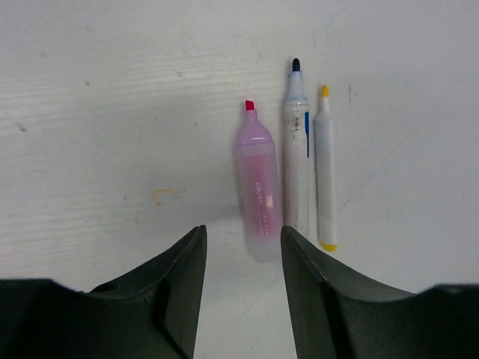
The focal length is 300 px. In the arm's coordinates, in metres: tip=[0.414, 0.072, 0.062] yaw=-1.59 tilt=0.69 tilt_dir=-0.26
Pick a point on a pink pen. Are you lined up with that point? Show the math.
Pink pen: pixel (257, 179)
Spot straight below the gripper: (230, 197)
Error right in the picture: about 0.017 m
Error up in the picture: about 0.012 m
Picture right, in the arm's axes = (cos(yaw), sin(yaw)) = (cos(-1.59), sin(-1.59)) = (-0.019, -1.000)
Picture up, in the arm's axes = (-sin(yaw), cos(yaw)) = (1.000, -0.019)
Move = error right * picture right + error up * picture up = 0.017 * (-0.019, -1.000) + 0.012 * (1.000, -0.019) = (0.012, -0.017) m
Goal = tip + move = (0.414, 0.072) + (0.012, -0.017) = (0.426, 0.055) m
Length of the move = sqrt(0.012^2 + (-0.017)^2) = 0.021 m
Lined up (within 0.02 m)? 0.021 >= 0.02, so no
